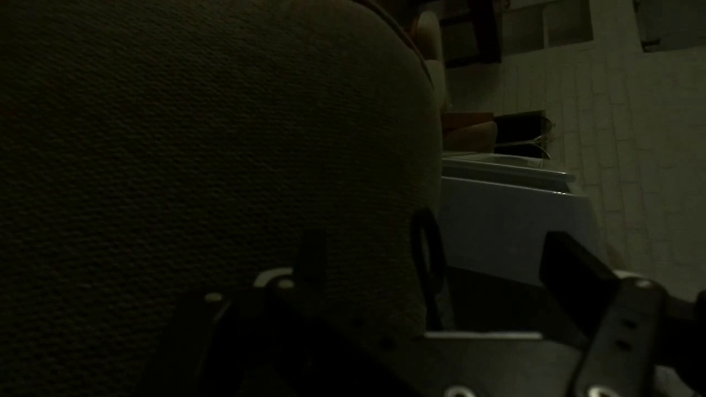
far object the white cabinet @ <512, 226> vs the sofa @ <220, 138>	the white cabinet
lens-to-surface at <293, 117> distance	0.199 meters
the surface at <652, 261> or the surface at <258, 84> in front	the surface at <258, 84>
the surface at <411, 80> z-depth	0.275 meters
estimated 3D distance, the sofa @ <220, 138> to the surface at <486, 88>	2.258 meters
